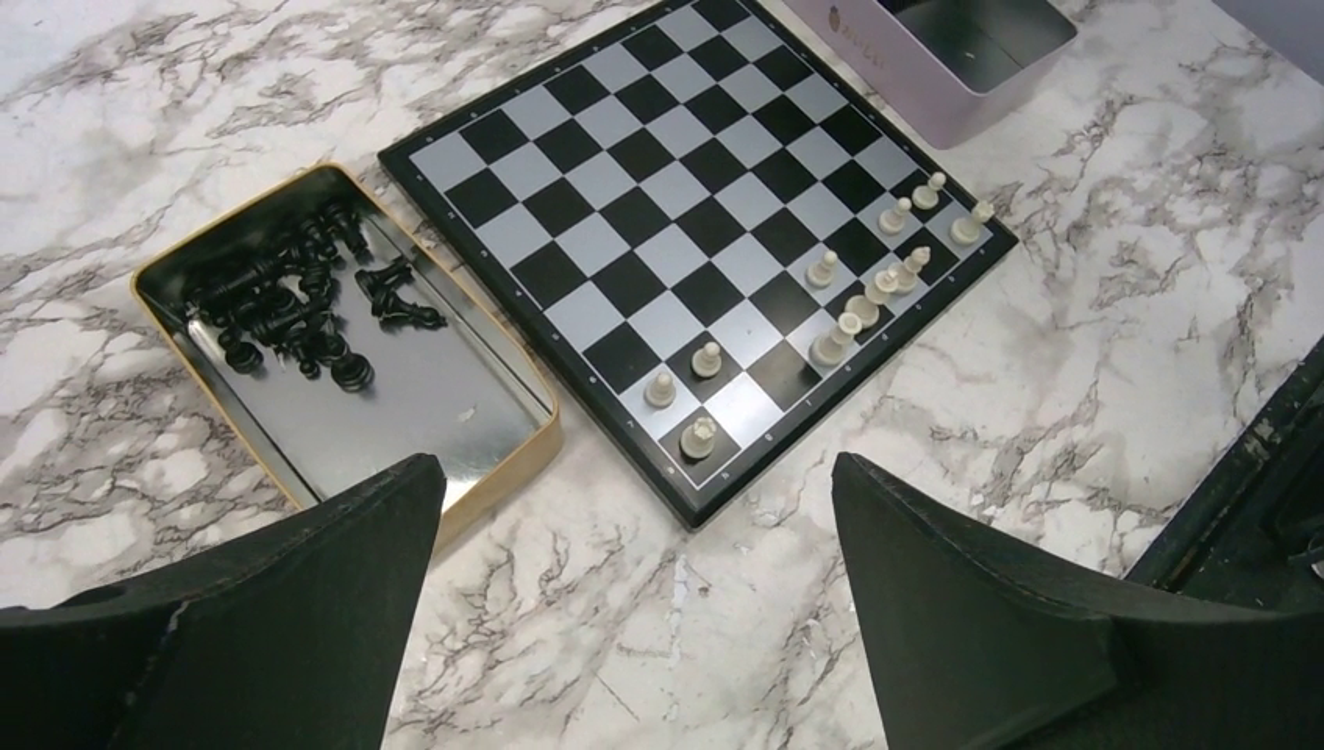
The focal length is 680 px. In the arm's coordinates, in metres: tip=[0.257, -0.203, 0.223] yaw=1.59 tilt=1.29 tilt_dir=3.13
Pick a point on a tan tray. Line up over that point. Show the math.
Tan tray: at (456, 402)
Spot straight below the gripper: (605, 589)
Gap right in the image ≈ -0.083 m
Gap up in the image ≈ 0.094 m
Image right, in the arm's axes = (cos(yaw), sin(yaw)) = (cos(1.59), sin(1.59)) = (-0.019, 1.000)
Image up, in the arm's axes = (-sin(yaw), cos(yaw)) = (-1.000, -0.019)
Move = gap right × image right + gap up × image up = -0.083 × (-0.019, 1.000) + 0.094 × (-1.000, -0.019) = (-0.092, -0.085) m
Target = tip + move = (0.257, -0.203) + (-0.092, -0.085) = (0.165, -0.288) m
Distance to move = √((-0.092)² + (-0.085)²) = 0.125 m
Already lined up (within 0.02 m)? 0.125 ≥ 0.02, so no
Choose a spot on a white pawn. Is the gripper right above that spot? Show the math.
White pawn: at (967, 225)
Spot straight below the gripper: (605, 589)
Gap right in the image ≈ 0.214 m
Gap up in the image ≈ 0.214 m
Image right, in the arm's axes = (cos(yaw), sin(yaw)) = (cos(1.59), sin(1.59)) = (-0.019, 1.000)
Image up, in the arm's axes = (-sin(yaw), cos(yaw)) = (-1.000, -0.019)
Move = gap right × image right + gap up × image up = 0.214 × (-0.019, 1.000) + 0.214 × (-1.000, -0.019) = (-0.218, 0.210) m
Target = tip + move = (0.257, -0.203) + (-0.218, 0.210) = (0.039, 0.007) m
Distance to move = √((-0.218)² + 0.210²) = 0.303 m
Lined up (within 0.02 m)? 0.303 ≥ 0.02, so no
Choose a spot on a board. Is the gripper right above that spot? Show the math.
Board: at (640, 186)
Spot straight below the gripper: (605, 589)
Gap right in the image ≈ 0.011 m
Gap up in the image ≈ 0.229 m
Image right, in the arm's axes = (cos(yaw), sin(yaw)) = (cos(1.59), sin(1.59)) = (-0.019, 1.000)
Image up, in the arm's axes = (-sin(yaw), cos(yaw)) = (-1.000, -0.019)
Move = gap right × image right + gap up × image up = 0.011 × (-0.019, 1.000) + 0.229 × (-1.000, -0.019) = (-0.229, 0.007) m
Target = tip + move = (0.257, -0.203) + (-0.229, 0.007) = (0.028, -0.196) m
Distance to move = √((-0.229)² + 0.007²) = 0.229 m
Lined up (within 0.02 m)? 0.229 ≥ 0.02, so no
